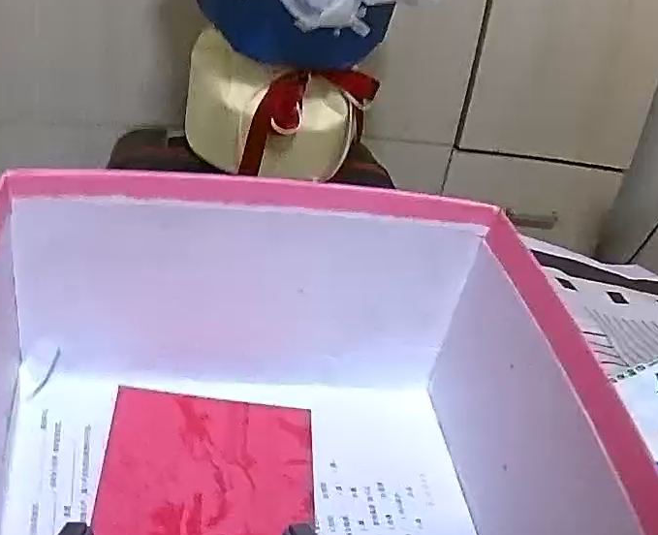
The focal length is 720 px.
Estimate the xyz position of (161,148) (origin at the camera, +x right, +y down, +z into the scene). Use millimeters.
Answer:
(-199, -147, 858)

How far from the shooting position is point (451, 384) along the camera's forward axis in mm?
333

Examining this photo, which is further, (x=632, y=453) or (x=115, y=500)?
(x=115, y=500)

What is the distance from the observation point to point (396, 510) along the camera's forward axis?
0.300 meters

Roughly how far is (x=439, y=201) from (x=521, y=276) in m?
0.046

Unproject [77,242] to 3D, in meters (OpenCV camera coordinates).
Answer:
(-0.100, -0.011, 0.278)

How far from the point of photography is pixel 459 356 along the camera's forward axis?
327 millimetres

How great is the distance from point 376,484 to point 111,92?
751 mm

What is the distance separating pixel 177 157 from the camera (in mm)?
831

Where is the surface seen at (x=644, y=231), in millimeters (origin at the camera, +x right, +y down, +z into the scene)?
(542, -76, 1154)

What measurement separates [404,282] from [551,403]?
0.295 feet

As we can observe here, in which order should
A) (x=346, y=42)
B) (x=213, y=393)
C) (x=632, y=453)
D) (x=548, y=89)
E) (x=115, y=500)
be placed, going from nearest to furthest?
(x=632, y=453), (x=115, y=500), (x=213, y=393), (x=346, y=42), (x=548, y=89)

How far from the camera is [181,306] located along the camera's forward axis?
0.305 metres

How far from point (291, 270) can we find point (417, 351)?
79mm

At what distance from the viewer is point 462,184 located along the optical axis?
1.129m

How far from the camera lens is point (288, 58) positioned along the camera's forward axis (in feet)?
2.303

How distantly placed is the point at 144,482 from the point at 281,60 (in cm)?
52.0

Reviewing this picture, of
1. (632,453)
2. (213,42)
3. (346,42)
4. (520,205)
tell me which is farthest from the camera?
(520,205)

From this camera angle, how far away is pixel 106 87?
90.6cm

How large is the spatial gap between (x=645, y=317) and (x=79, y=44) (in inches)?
28.56

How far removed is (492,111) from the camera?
1.065 meters

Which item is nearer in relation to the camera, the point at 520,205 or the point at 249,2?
the point at 249,2

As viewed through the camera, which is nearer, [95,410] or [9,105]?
[95,410]
